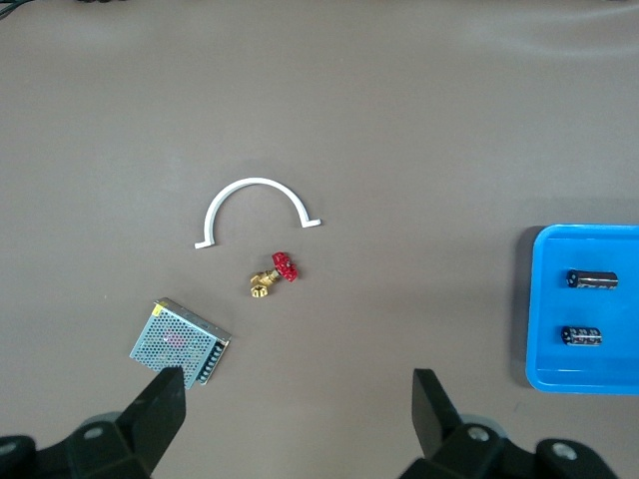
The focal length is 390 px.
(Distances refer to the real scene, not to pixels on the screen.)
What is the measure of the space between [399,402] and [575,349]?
0.977 ft

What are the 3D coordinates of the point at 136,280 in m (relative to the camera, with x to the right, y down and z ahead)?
(-0.308, 0.061, 0.637)

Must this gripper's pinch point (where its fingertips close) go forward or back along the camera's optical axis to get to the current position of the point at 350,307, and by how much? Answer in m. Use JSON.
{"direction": "forward", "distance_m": 0.466}

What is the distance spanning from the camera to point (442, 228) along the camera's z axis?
0.62 meters

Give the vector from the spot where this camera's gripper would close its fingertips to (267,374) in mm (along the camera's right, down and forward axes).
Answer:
(-82, 156, 478)

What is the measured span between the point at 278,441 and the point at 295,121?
53.1 centimetres

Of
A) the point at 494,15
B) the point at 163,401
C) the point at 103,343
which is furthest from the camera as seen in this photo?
the point at 103,343

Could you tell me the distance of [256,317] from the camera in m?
0.64

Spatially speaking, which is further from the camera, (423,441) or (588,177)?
(588,177)

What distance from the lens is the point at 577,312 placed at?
619 mm

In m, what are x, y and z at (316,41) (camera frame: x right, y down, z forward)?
(-0.010, -0.317, 0.602)

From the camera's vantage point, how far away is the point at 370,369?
0.64 m

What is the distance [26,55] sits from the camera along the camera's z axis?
61.5 centimetres

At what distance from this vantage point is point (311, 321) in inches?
24.94

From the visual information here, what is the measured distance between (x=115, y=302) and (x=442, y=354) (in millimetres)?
548

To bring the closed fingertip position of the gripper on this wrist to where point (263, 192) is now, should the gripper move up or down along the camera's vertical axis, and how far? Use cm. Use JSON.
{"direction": "up", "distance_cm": 14.5}

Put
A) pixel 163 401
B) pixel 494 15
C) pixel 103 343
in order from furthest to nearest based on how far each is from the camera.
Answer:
pixel 103 343 → pixel 494 15 → pixel 163 401

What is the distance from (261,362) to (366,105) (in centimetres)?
45.1

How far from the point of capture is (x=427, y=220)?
2.023 ft

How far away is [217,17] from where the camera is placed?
23.74 inches

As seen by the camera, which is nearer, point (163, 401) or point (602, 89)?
point (163, 401)

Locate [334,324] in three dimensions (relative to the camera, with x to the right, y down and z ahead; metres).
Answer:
(0.020, 0.132, 0.633)

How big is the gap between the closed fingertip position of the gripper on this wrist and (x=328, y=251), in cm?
46.3

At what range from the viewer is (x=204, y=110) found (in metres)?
0.61

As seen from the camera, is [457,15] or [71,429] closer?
[457,15]

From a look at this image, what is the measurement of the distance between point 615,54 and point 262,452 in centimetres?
85.3

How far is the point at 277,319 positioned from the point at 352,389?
0.17m
